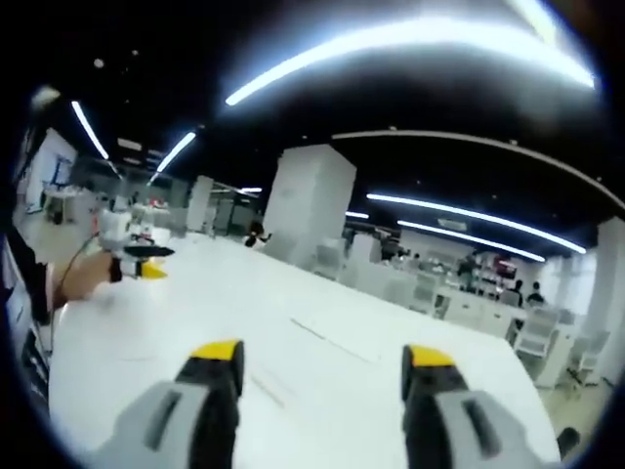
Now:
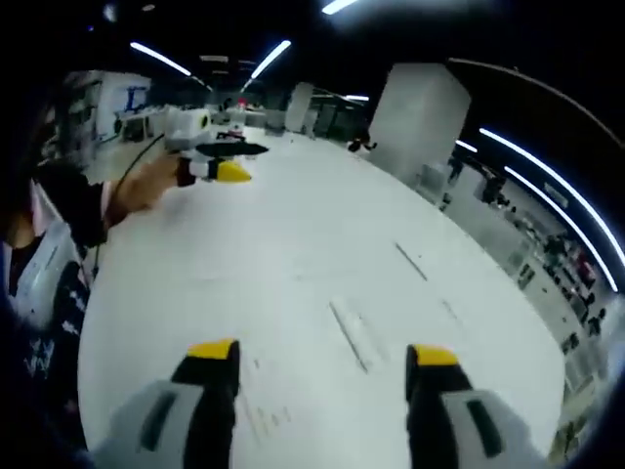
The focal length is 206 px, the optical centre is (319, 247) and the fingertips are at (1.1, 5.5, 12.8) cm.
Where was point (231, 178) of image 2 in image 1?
[152, 275]
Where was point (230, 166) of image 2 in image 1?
[150, 266]
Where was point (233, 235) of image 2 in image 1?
[161, 323]
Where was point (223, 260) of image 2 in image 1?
[156, 342]
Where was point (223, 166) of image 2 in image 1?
[145, 266]
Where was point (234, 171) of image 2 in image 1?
[154, 270]
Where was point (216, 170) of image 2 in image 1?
[140, 269]
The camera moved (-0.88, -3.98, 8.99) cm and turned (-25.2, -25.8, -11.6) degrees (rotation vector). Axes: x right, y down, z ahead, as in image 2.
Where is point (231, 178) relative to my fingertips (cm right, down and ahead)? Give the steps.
In image 1: (152, 275)
Lens distortion: too large to triangulate
Depth ≈ 24.5 cm
Right of the camera ≈ -11.6 cm
Down from the camera ≈ -9.3 cm
From the fingertips = (right, down, depth) − fingertips = (-11.6, -9.3, 24.5) − (1.1, 5.5, 12.8) = (-12.7, -14.8, 11.7) cm
Between the fingers? no
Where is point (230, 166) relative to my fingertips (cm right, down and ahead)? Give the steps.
In image 1: (150, 266)
Lens distortion: too large to triangulate
Depth ≈ 23.9 cm
Right of the camera ≈ -11.7 cm
Down from the camera ≈ -10.8 cm
From the fingertips = (right, down, depth) − fingertips = (-11.7, -10.8, 23.9) − (1.1, 5.5, 12.8) = (-12.8, -16.3, 11.1) cm
Between the fingers? no
